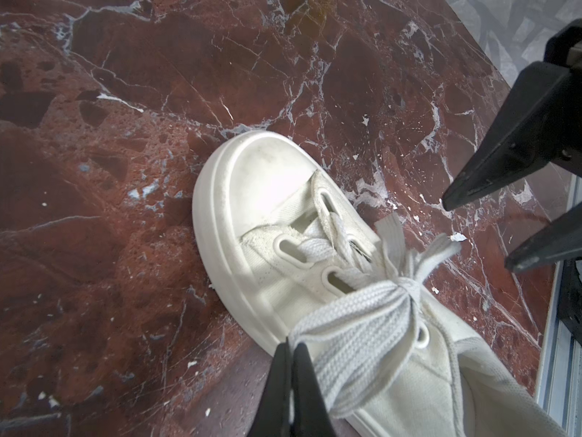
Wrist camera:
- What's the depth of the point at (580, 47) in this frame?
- 12.5 cm
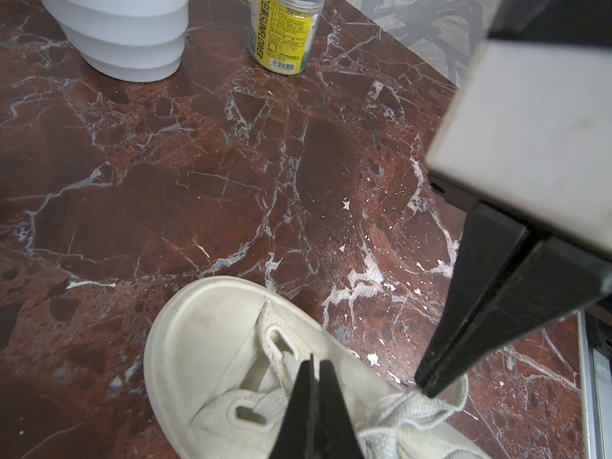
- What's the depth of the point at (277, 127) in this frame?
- 30.0 cm
